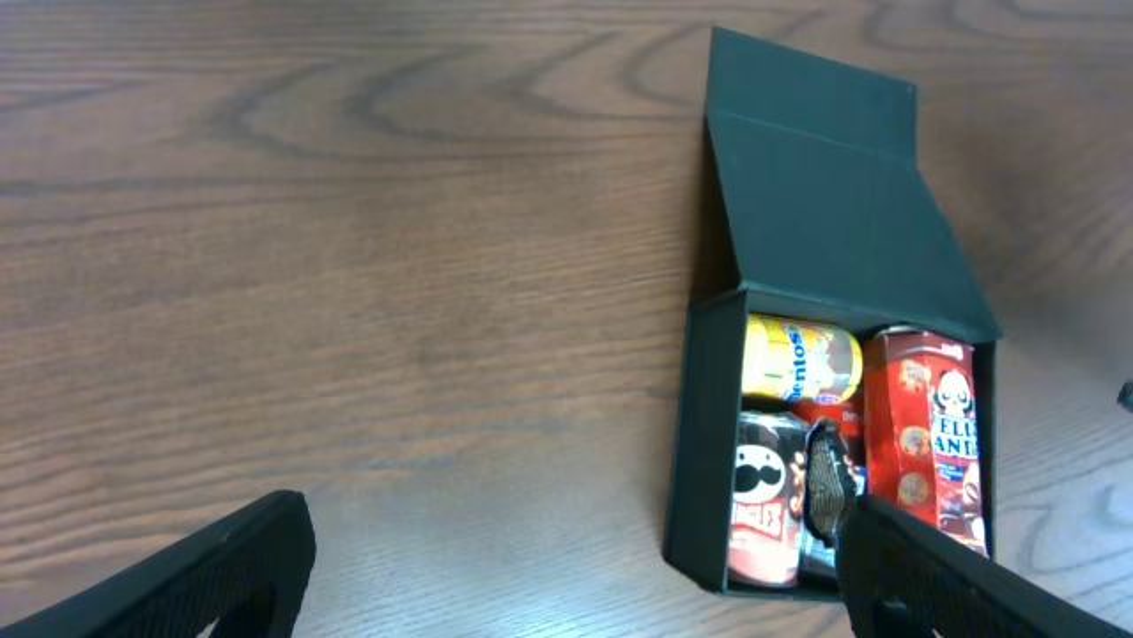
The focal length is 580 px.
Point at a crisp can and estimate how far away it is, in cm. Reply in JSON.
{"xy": [801, 353], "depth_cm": 36.6}
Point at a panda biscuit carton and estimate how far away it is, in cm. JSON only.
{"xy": [923, 443], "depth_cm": 35.4}
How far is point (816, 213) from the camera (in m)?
0.41
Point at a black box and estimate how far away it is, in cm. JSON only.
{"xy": [847, 256], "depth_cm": 39.1}
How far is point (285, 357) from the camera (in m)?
0.36
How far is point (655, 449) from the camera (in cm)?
40.8
